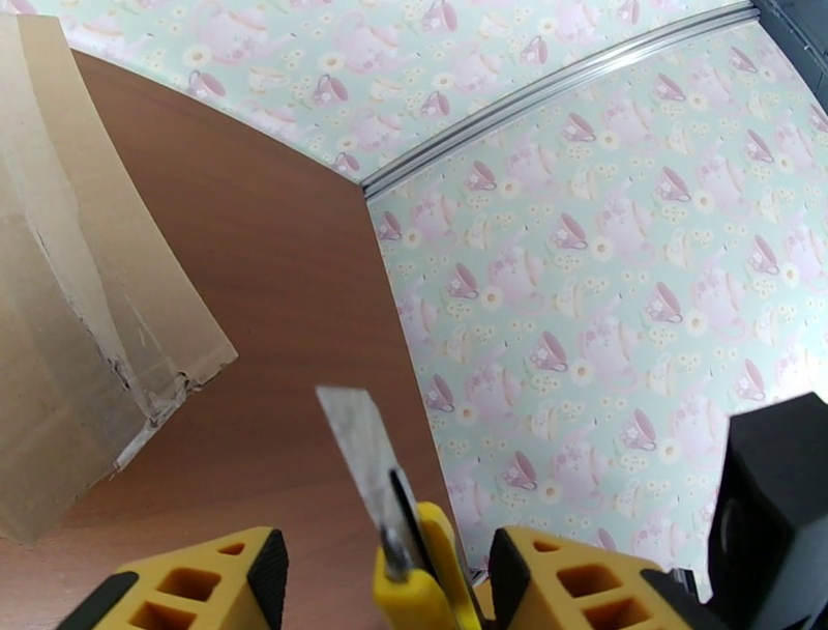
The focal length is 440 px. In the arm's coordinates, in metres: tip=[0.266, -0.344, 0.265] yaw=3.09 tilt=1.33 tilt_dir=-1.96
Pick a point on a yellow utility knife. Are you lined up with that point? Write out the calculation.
Yellow utility knife: at (412, 580)
Spot straight below the gripper: (402, 540)
Error right in the image ≈ -0.009 m, ignoring height (the point only appears right of the landing spot because of the viewpoint)
Error up in the image ≈ -0.011 m
Image right, in the arm's axes = (cos(yaw), sin(yaw)) = (cos(3.09), sin(3.09)) = (-0.999, 0.052)
Image up, in the arm's axes = (-sin(yaw), cos(yaw)) = (-0.052, -0.999)
Move = error right × image right + error up × image up = -0.009 × (-0.999, 0.052) + (-0.011) × (-0.052, -0.999) = (0.010, 0.011) m
New position = tip + move = (0.266, -0.344) + (0.010, 0.011) = (0.276, -0.333) m
Distance to move = √(0.010² + 0.011²) = 0.015 m
Lined up (within 0.02 m)? 0.015 < 0.02, so yes
